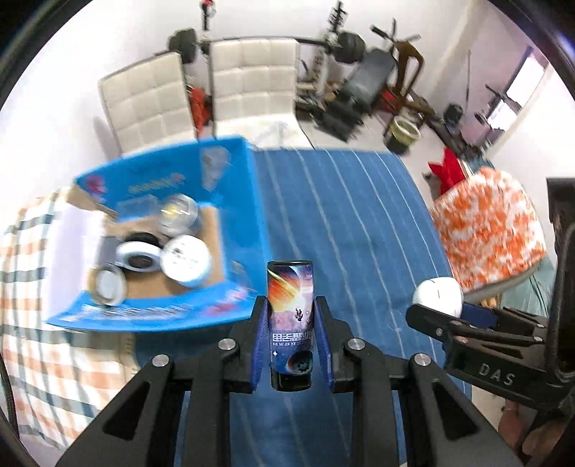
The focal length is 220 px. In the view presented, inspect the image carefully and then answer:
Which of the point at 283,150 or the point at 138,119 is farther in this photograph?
the point at 138,119

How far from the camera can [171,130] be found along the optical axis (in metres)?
0.837

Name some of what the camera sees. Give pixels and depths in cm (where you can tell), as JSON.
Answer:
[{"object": "blue striped cloth", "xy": [352, 223], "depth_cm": 39.7}, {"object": "blue open box", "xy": [244, 201], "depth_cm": 28.2}, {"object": "checked cloth", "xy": [32, 287]}, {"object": "orange patterned cover", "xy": [488, 230]}, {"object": "white case", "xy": [437, 296]}]

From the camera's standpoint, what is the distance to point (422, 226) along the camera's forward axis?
1.385ft

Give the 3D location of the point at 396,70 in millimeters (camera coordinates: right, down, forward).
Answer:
(972, -1572, 1346)

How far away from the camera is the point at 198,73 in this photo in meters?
1.319

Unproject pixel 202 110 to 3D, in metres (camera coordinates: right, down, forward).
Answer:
(-0.654, -1.020, 1.361)

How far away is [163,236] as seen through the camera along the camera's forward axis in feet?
0.971

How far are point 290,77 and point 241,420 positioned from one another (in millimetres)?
1179

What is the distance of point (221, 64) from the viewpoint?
2.193 ft

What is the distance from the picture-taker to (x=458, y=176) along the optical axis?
119.7 centimetres

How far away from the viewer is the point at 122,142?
0.751 m

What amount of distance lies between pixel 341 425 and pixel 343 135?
5.810 ft

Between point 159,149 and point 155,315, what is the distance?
0.792 feet

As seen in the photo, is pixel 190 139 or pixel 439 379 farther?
pixel 190 139

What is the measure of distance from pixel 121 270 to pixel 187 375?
0.314 m

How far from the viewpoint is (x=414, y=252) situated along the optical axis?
392mm

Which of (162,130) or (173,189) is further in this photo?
(162,130)
